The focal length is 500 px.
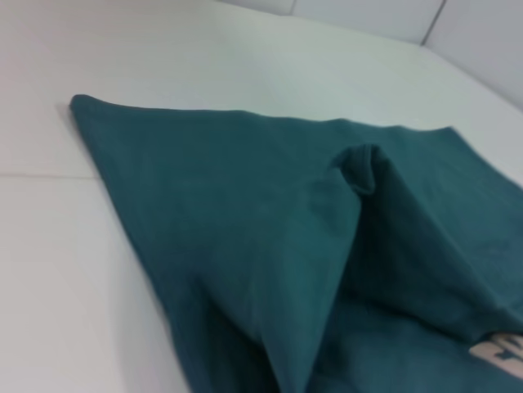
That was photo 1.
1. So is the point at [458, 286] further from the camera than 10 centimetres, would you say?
Yes.
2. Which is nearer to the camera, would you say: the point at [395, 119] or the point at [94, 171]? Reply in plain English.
That's the point at [94, 171].
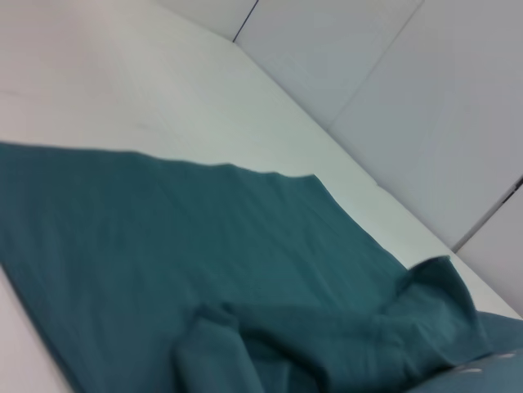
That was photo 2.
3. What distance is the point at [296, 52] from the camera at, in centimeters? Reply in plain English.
The depth is 119.4 centimetres.
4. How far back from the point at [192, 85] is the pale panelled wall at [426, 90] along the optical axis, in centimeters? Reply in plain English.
Estimated 19.7 centimetres.
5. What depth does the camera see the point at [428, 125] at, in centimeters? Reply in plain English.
The camera is 98.4 centimetres from the point at [428, 125].
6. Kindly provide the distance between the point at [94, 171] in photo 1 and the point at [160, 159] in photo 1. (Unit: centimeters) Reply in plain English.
Close to 5.8 centimetres.
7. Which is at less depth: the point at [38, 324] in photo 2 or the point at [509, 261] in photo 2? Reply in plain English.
I'd say the point at [38, 324] in photo 2.
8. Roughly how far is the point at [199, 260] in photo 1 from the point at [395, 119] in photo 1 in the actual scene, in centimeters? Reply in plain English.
Close to 46.3 centimetres.
